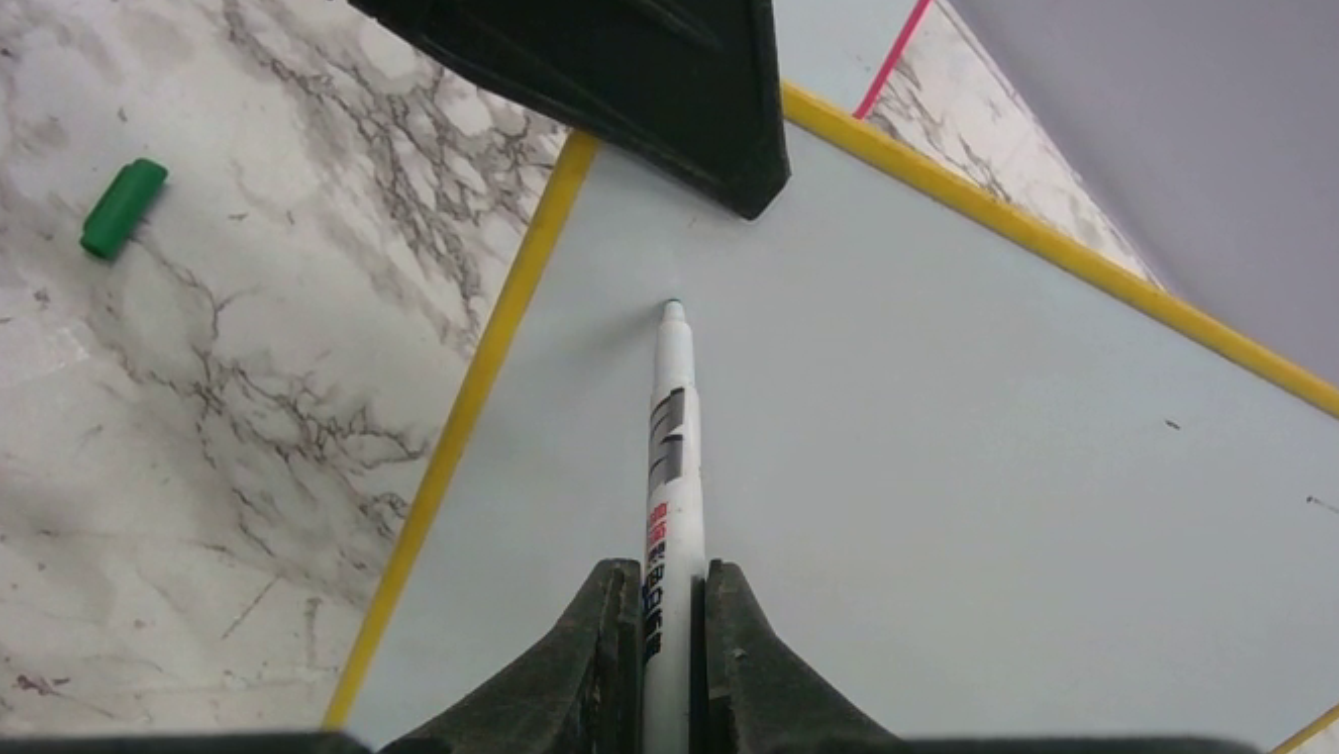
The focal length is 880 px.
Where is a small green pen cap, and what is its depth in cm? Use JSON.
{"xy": [140, 178], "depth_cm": 33.2}
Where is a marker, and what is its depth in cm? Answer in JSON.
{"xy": [675, 564], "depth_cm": 14.0}
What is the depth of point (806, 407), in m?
0.228
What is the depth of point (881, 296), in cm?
20.9
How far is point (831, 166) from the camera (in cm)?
18.6
